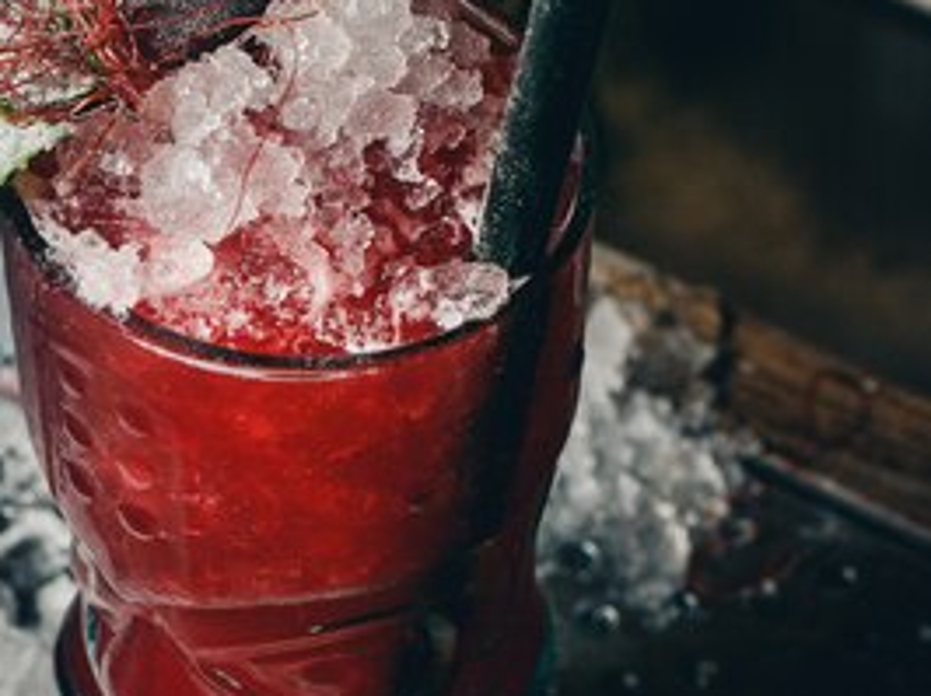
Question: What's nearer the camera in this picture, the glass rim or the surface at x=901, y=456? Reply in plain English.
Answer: The glass rim is closer to the camera.

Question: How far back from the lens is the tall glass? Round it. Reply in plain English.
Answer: The tall glass sits about 54 centimetres away.

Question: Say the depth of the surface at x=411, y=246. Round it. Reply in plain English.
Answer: I'd say 50 centimetres.

